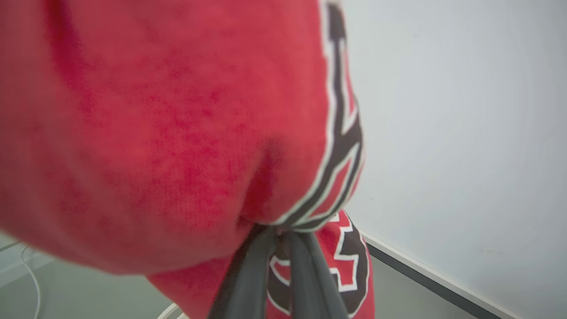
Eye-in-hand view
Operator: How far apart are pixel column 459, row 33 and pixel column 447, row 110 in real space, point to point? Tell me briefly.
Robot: Approximately 14.0 centimeters.
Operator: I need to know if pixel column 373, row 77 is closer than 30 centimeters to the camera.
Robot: No.
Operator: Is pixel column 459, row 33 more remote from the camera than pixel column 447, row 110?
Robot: No.
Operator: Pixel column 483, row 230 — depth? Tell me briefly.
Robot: 46.8 centimeters.
